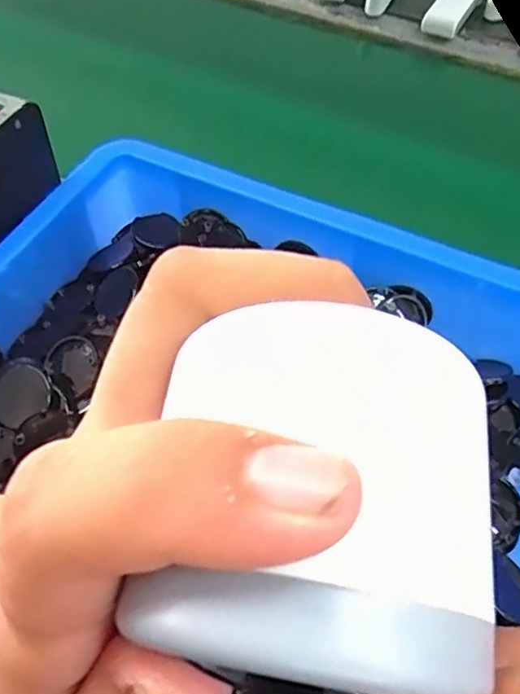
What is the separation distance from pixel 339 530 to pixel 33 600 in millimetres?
48

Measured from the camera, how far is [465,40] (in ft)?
2.373

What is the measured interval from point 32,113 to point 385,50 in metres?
0.515

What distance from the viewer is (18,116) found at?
0.373m

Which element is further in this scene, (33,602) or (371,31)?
(371,31)

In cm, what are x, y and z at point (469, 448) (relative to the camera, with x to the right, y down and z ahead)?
(3.5, 1.7, 10.5)

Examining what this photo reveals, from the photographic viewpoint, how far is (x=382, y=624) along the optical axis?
78mm

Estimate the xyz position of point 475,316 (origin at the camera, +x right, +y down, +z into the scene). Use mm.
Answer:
(141, -20, 409)

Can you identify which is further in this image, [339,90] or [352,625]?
[339,90]

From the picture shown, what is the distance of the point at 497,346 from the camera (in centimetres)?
41.8

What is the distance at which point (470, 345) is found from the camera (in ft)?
1.390

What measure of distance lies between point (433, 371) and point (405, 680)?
0.045 meters

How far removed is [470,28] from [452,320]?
0.494 m

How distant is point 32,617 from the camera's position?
9.4 cm

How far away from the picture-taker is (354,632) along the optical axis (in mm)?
77

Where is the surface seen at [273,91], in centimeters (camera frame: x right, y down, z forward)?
(1.7, -31.4, 74.4)

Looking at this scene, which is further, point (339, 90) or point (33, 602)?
point (339, 90)

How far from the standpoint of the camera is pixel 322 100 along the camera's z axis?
743 mm

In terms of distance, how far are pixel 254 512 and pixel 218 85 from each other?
735 mm

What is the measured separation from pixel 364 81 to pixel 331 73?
4.1cm

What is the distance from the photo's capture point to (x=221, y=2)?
2.583ft
